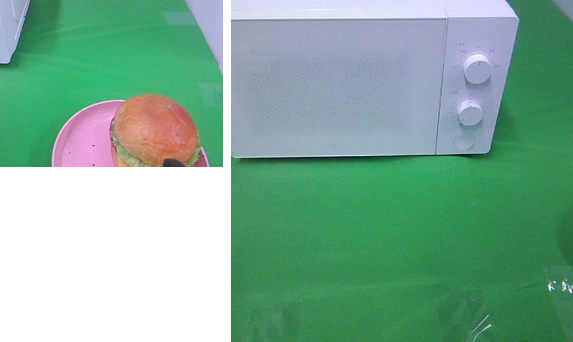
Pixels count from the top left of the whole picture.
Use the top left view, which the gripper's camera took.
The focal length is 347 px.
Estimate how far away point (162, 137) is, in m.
0.292
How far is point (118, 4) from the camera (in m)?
0.646
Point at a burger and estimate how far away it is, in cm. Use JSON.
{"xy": [155, 138], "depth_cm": 29.3}
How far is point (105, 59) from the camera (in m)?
0.528
